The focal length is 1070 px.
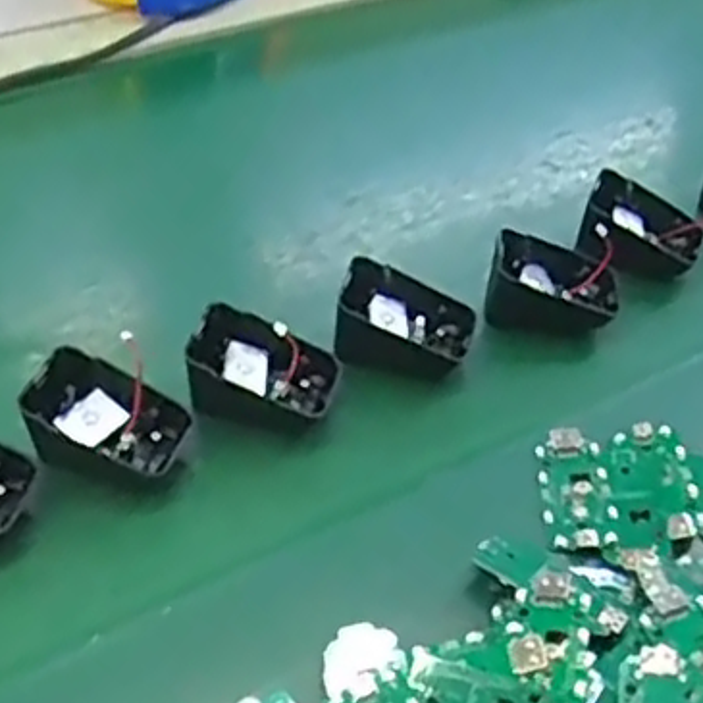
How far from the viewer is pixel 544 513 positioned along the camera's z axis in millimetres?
466

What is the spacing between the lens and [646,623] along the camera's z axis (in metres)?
0.415

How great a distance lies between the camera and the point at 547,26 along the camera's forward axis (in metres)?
0.974

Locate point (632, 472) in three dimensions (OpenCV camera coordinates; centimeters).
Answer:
(12.7, 5.6, 48.0)

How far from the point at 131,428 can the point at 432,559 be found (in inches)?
5.65

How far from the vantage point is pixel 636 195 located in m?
0.608

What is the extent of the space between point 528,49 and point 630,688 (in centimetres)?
71.2

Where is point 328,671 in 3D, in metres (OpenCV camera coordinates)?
(-0.009, 0.121, 0.399)

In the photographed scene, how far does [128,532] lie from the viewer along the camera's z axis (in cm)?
46.7

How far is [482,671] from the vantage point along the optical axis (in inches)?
15.28

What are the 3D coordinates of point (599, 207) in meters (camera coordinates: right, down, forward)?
(0.135, -0.077, 0.581)

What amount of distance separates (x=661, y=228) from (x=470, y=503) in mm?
229

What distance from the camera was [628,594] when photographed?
0.433m

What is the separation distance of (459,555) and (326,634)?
0.224 ft

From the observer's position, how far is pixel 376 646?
0.400 meters

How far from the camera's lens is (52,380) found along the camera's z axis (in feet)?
1.519
